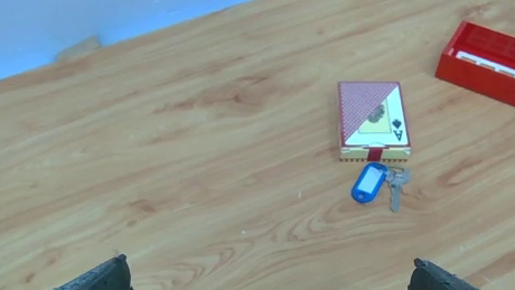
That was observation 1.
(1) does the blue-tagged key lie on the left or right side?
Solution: right
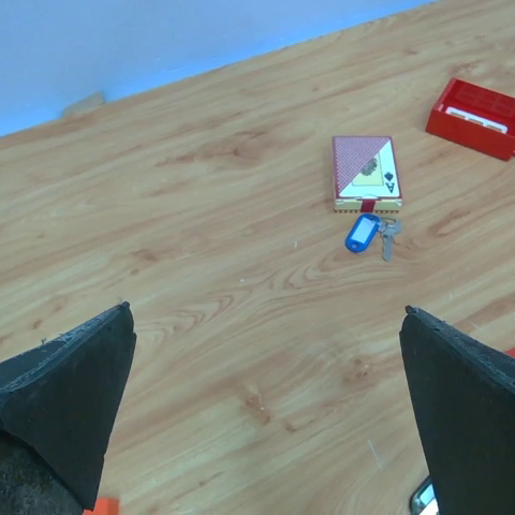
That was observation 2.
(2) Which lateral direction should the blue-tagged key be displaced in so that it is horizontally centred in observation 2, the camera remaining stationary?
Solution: left
